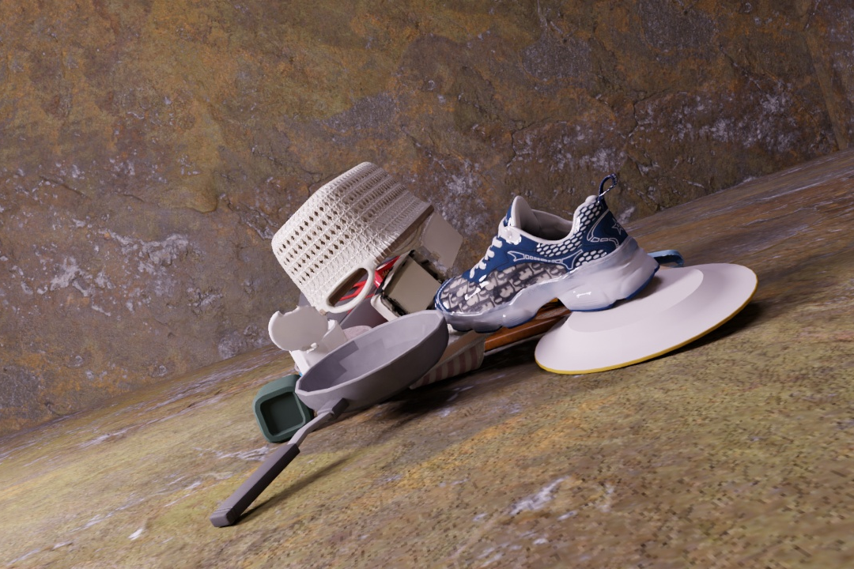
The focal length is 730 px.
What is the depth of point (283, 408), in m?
0.848
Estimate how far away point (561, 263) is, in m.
0.750
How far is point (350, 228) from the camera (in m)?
0.951
